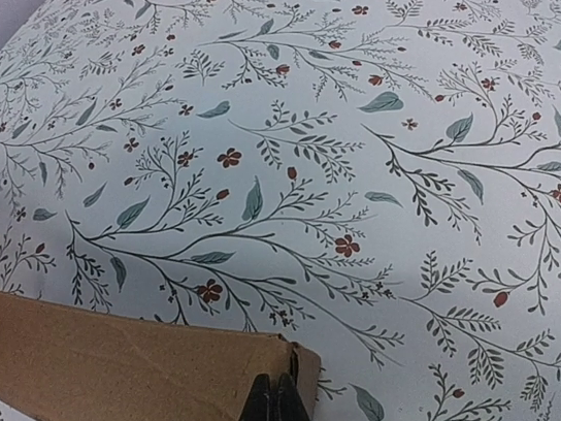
(1) Find the distance between the box at [133, 374] and the camera.
Solution: 107 mm
(2) How do the surface at [448, 413] and the surface at [101, 212] compare, which is closer to the camera?
Solution: The surface at [448, 413]
(3) Compute the depth of the surface at [5, 109] in camera coordinates.
Solution: 353 mm
(4) Looking at this photo, what's the depth of the surface at [81, 226]?
Solution: 249 mm
(5) Distance of the surface at [242, 50] from the lens?
Solution: 299 mm
(6) How far from the camera would you say the surface at [468, 334] is?
Solution: 174 mm
(7) How much distance separates the camera from the surface at [524, 90]?
Solution: 233 mm
